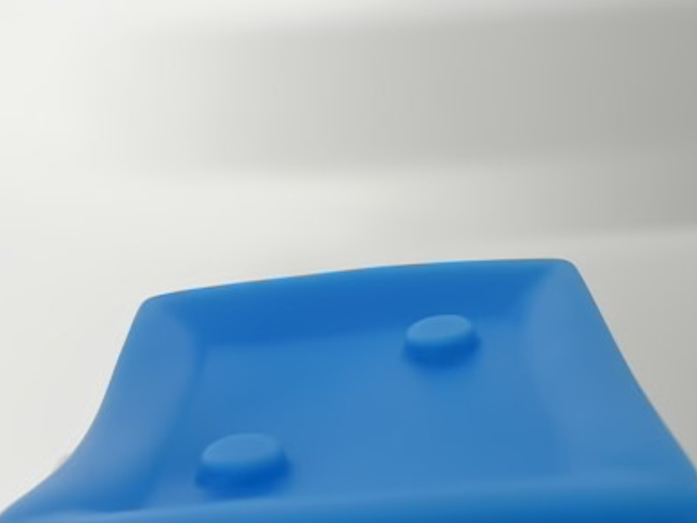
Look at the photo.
From the camera, how far is the spot at x=410, y=76? No need to be exact. around 268 millimetres
Estimate the distance that separates the spot at x=128, y=288 and the spot at x=494, y=31. No need to be exact. around 139 millimetres
how far away is the spot at x=494, y=31 from the camera in this shot
No need to be exact. around 263 millimetres
Checking: how far is the spot at x=11, y=211 from the spot at x=654, y=49? No need to be exact. around 201 millimetres
From where this photo was taken, how far away is the spot at x=286, y=223? No need to be exact. around 284 millimetres
what's the real distance the spot at x=286, y=223 to the spot at x=410, y=76
No need to be exact. around 59 millimetres
What depth does the camera see the spot at x=128, y=288 at? No need to be exact. around 293 millimetres
How far does the spot at x=11, y=211 lie from the point of view of this shot? No need to be exact. around 287 millimetres
